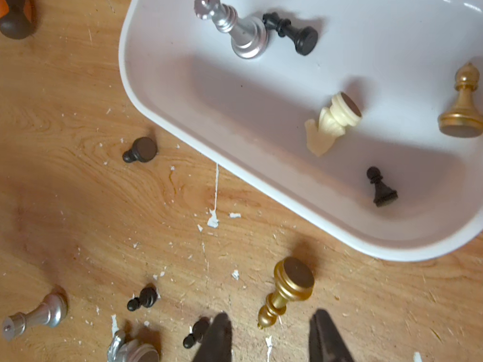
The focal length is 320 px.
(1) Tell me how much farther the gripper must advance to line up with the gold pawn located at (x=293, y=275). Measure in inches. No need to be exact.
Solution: 4 inches
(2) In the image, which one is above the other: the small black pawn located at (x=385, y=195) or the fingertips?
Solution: the small black pawn located at (x=385, y=195)
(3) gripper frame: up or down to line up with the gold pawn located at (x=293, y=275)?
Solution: down
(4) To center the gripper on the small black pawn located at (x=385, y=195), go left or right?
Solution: right
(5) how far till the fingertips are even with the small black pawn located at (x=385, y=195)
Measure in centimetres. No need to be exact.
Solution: 12 centimetres
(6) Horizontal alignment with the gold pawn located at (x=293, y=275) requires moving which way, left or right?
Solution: right
